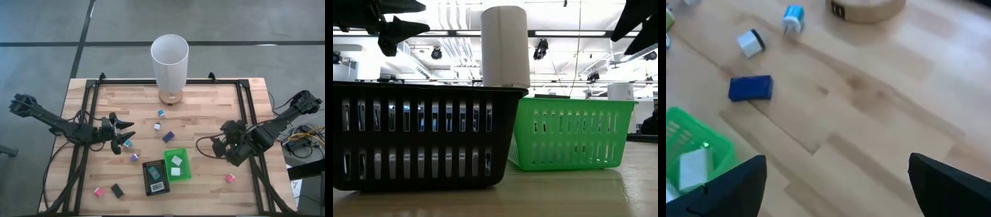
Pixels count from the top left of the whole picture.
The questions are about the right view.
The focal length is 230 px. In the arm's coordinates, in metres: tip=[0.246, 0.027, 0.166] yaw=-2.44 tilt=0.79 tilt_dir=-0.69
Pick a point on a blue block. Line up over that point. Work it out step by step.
Blue block: pixel (751, 88)
Where the gripper would land: (856, 205)
Offset right in the picture ≈ -0.141 m
Offset up in the picture ≈ 0.160 m
Picture right, in the arm's axes = (cos(yaw), sin(yaw)) = (cos(-2.44), sin(-2.44)) = (-0.764, -0.645)
Picture up, in the arm's axes = (-sin(yaw), cos(yaw)) = (0.645, -0.764)
Move = offset right × picture right + offset up × picture up = -0.141 × (-0.764, -0.645) + 0.160 × (0.645, -0.764) = (0.211, -0.031) m
Goal = tip + move = (0.246, 0.027) + (0.211, -0.031) = (0.457, -0.004) m
Distance to move = √(0.211² + (-0.031)²) = 0.213 m
Lined up to begin with (within 0.02 m)? 0.213 ≥ 0.02, so no
